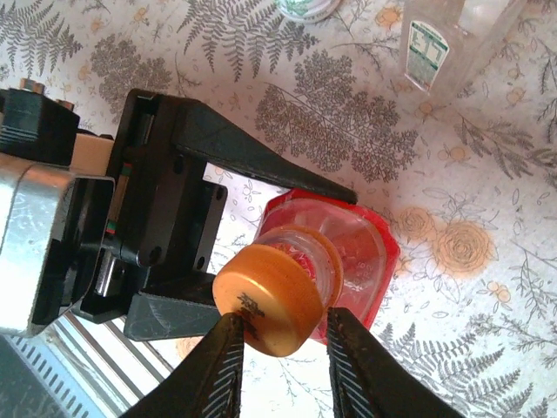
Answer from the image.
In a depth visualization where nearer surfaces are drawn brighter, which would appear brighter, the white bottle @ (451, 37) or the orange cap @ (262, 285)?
The orange cap

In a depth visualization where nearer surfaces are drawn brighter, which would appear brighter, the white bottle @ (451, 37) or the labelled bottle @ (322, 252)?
The labelled bottle

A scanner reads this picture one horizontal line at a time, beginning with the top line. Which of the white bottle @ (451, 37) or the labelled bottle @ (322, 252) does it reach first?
The white bottle

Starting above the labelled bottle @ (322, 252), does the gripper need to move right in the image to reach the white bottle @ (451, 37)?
Yes

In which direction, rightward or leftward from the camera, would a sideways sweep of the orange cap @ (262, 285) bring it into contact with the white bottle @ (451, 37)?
Rightward

